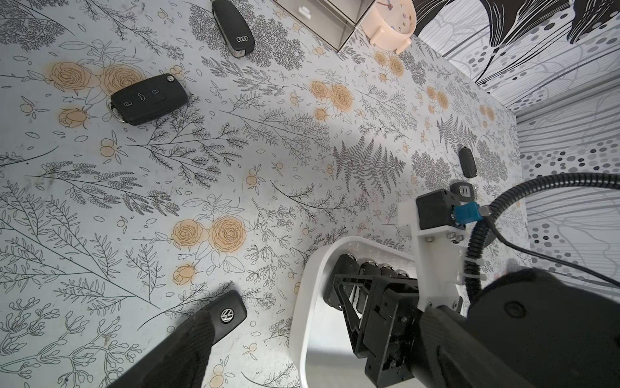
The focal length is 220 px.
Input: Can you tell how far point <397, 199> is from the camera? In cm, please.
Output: 38.4 cm.
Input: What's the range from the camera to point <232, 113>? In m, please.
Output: 0.276 m.
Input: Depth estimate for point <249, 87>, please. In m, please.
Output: 0.291 m.
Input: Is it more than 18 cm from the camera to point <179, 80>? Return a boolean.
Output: True
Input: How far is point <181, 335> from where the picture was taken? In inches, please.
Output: 3.0 in.
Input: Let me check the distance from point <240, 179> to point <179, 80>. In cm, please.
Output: 12.6 cm.
